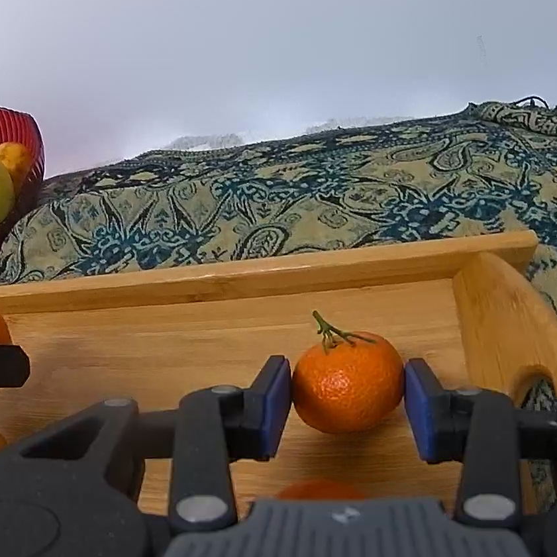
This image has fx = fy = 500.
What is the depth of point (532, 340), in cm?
16.6
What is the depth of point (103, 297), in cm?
25.4
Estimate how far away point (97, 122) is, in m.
0.565
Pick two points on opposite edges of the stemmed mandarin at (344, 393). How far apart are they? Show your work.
Real size: about 3.2 cm
Opposite edges: (331, 434), (364, 332)
Apparent size = sqrt((364 - 331)^2 + (434 - 332)^2) = 107 px
